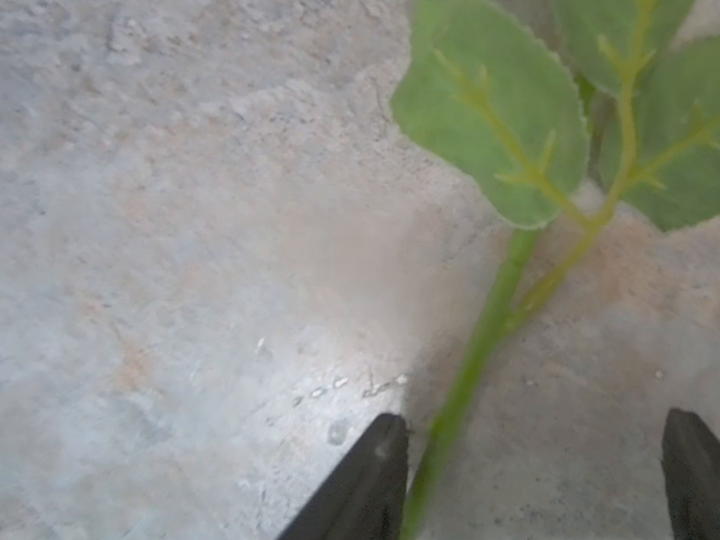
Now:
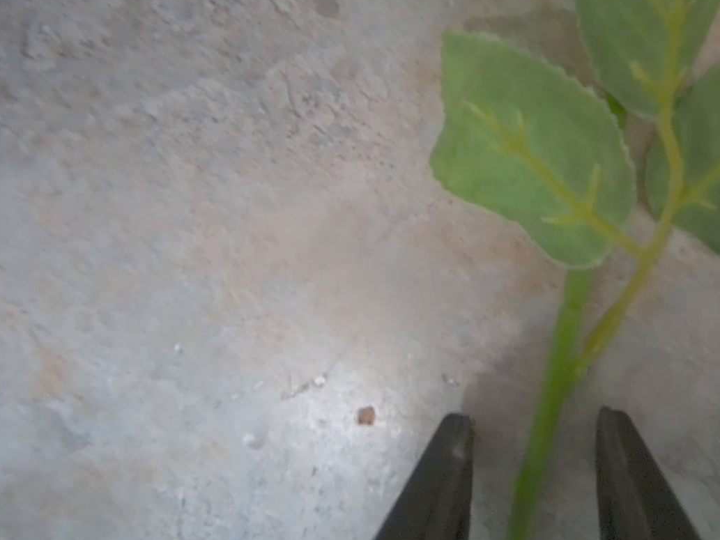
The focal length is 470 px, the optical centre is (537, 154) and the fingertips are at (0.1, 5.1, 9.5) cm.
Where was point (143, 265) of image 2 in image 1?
[228, 262]
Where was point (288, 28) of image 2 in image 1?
[378, 32]
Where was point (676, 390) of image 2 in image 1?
out of view
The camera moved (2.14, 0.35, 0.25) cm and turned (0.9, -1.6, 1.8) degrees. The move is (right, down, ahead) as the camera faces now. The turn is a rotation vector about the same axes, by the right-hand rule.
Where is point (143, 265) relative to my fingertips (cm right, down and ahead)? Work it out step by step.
In image 1: (228, 262)
Lens distortion: small
Corrected for the turn = (228, 262) rotated by (-0.9, 1.6, -1.8) degrees = (249, 277)
Shift in x = 249 - 143 = 106 px
Pixels from centre = 249 - 537 = -288 px
Depth = (focal length * move right - pixels from centre * move ahead) / shift = (470 * 2.14 - (-288) * 0.25) / 106 = (1005.8 - (-72)) / 106 = 1077.8 / 106 = 10.2 cm
Right of the camera ~ -8.6 cm
Down from the camera ~ 2.2 cm
Offset = (right, down, depth) - fingertips = (-8.6, 2.2, 10.2) - (0.1, 5.1, 9.5) = (-8.7, -2.9, 0.7) cm
Is that point where the fingertips would close? no
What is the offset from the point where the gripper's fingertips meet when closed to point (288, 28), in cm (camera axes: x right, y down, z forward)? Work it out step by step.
In image 1: (378, 32)
Lens distortion: small
Corrected for the turn = (378, 32) rotated by (-0.9, 1.6, -1.8) degrees = (389, 46)
Shift in x = 389 - 288 = 101 px
Pixels from centre = 389 - 537 = -148 px
Depth = (focal length * move right - pixels from centre * move ahead) / shift = (470 * 2.14 - (-148) * 0.25) / 101 = (1005.8 - (-37)) / 101 = 1042.8 / 101 = 10.3 cm
Right of the camera ~ -5.4 cm
Down from the camera ~ -2.6 cm
Offset = (right, down, depth) - fingertips = (-5.4, -2.6, 10.3) - (0.1, 5.1, 9.5) = (-5.5, -7.7, 0.8) cm
Is that point where the fingertips would close? no
